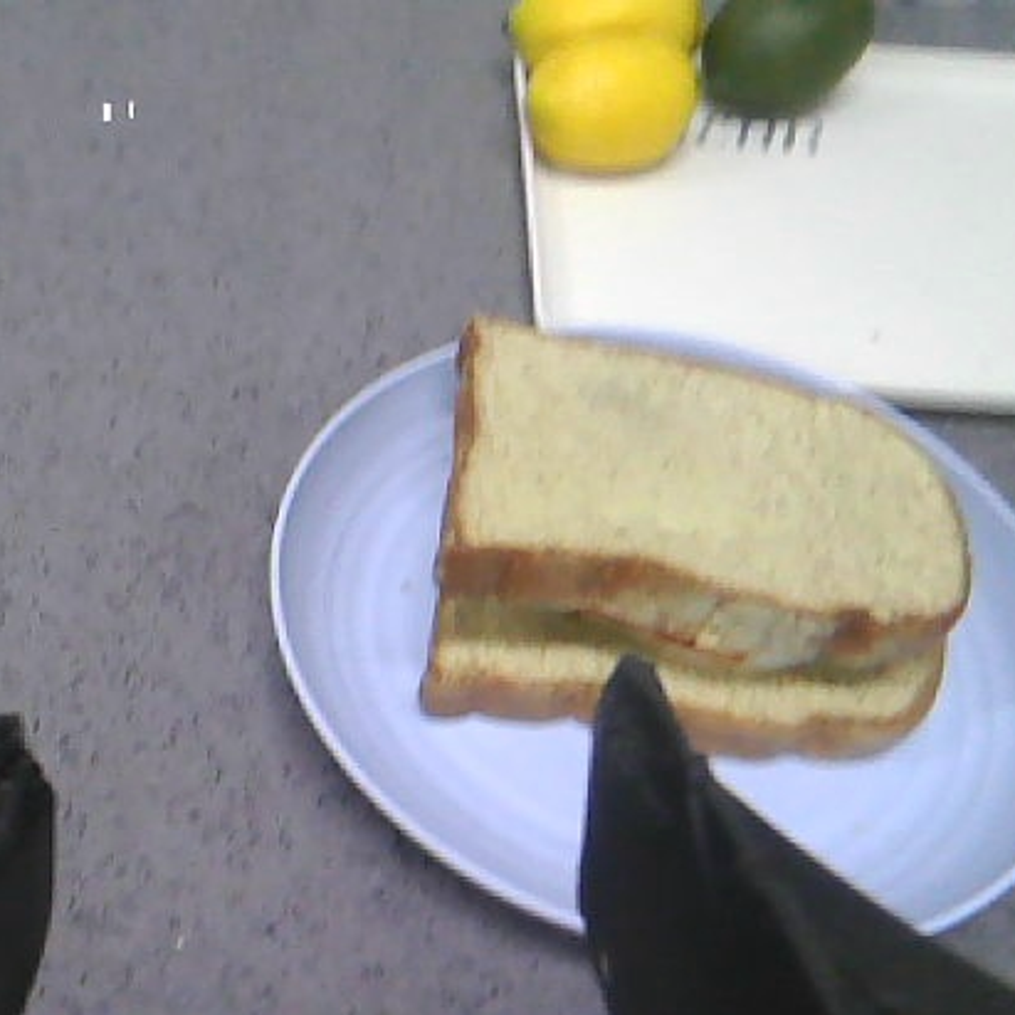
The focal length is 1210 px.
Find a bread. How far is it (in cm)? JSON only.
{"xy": [727, 512], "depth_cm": 32.0}
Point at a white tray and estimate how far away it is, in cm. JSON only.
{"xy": [919, 240], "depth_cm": 50.4}
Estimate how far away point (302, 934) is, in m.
0.298
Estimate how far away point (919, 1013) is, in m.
0.070
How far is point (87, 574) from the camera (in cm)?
37.0
